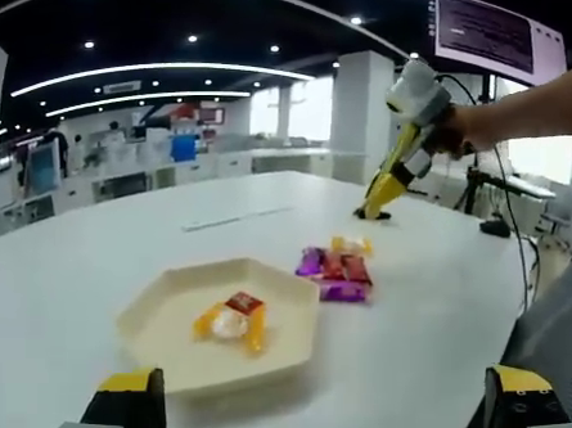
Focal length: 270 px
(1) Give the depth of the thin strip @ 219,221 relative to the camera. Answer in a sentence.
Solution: Seen from the camera, the thin strip @ 219,221 lies at a depth of 62 cm.
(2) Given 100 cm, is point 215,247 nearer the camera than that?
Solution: Yes.
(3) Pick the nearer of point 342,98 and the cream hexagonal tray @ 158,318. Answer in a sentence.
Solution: For point 342,98 versus the cream hexagonal tray @ 158,318, closer to the camera is the cream hexagonal tray @ 158,318.
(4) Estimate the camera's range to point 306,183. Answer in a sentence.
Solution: Point 306,183 is at a depth of 110 cm.
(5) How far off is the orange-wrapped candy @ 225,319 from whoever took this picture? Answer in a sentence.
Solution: From the viewpoint of this photo, the orange-wrapped candy @ 225,319 is 25 cm away.
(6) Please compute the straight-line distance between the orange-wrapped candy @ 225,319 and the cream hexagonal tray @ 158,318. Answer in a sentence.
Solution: The distance separating the orange-wrapped candy @ 225,319 and the cream hexagonal tray @ 158,318 is roughly 8 cm.
